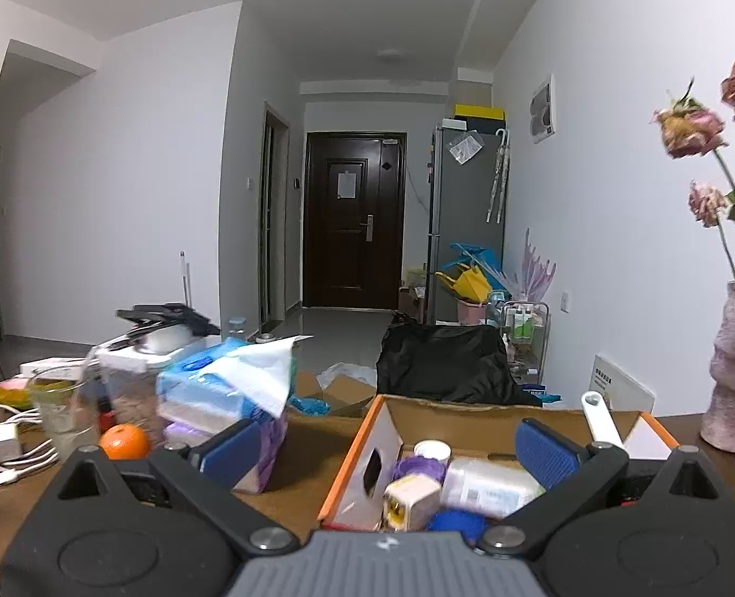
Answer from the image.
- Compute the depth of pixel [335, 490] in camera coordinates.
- 26.9 cm
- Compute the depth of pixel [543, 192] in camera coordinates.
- 201.9 cm
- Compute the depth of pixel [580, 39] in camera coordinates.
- 137.7 cm
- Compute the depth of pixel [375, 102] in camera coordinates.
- 430.9 cm
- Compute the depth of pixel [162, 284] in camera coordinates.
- 257.5 cm
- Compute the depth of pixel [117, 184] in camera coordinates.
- 246.7 cm
